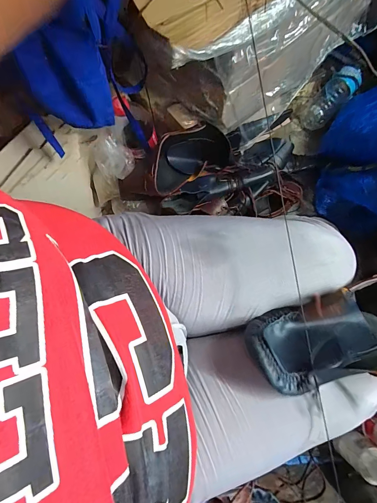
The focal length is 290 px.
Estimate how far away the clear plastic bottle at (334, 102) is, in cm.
80.8
